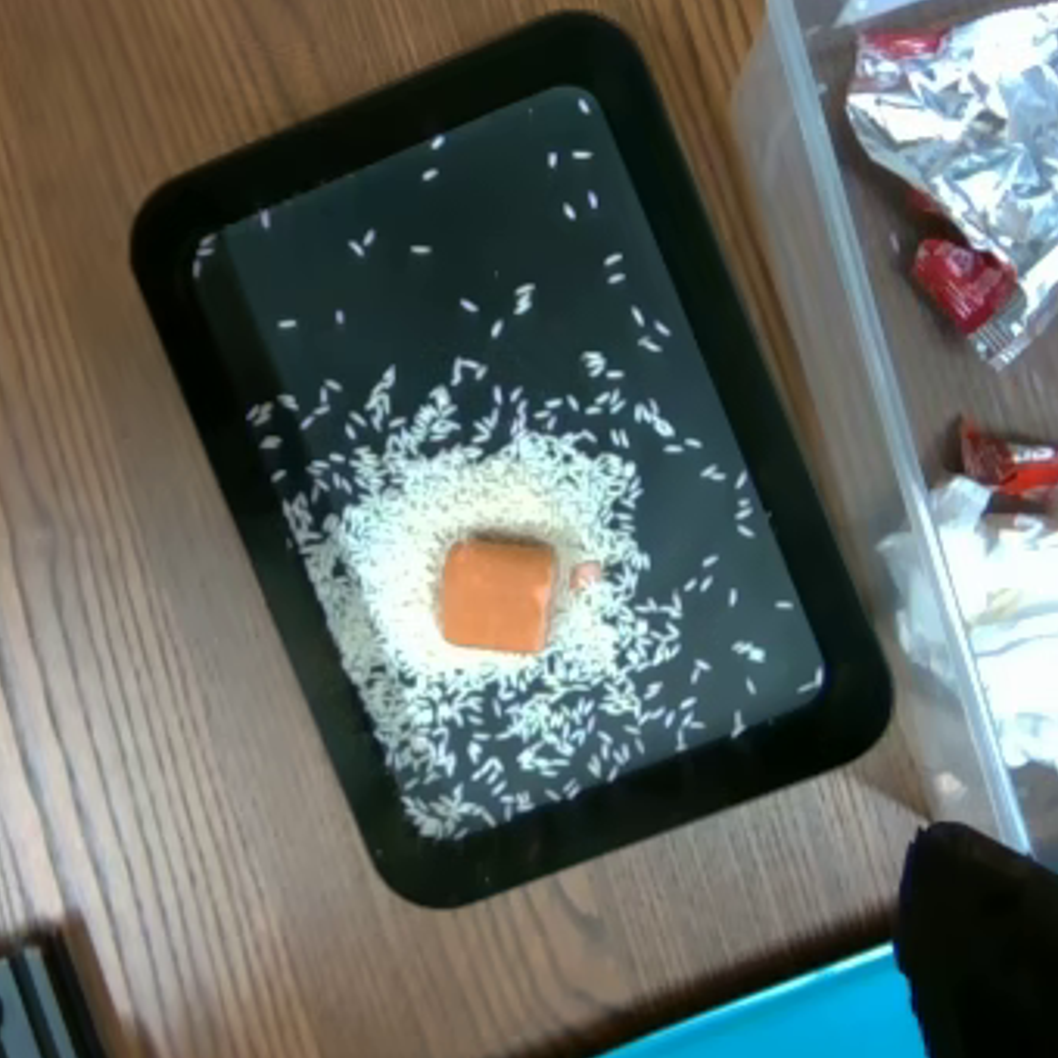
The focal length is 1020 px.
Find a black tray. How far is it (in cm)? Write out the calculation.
Position in the image: (356, 284)
Edges: (361, 98), (657, 834)
Apparent size = sqrt((657 - 361)**2 + (834 - 98)**2) = 793 px
Actual size ~ 29.2 cm
Distance = focal length * actual size / apparent size = 1020 * 29.2 / 793 = 37.6 cm
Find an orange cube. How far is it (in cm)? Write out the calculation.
Position in the image: (496, 592)
Edges: (441, 585), (555, 599)
Apparent size = sqrt((555 - 441)**2 + (599 - 585)**2) = 115 px
Actual size ~ 4.0 cm
Distance = focal length * actual size / apparent size = 1020 * 4.0 / 115 = 35.5 cm
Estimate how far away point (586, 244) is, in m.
0.37
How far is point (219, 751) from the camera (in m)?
0.39
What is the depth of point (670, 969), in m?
0.38
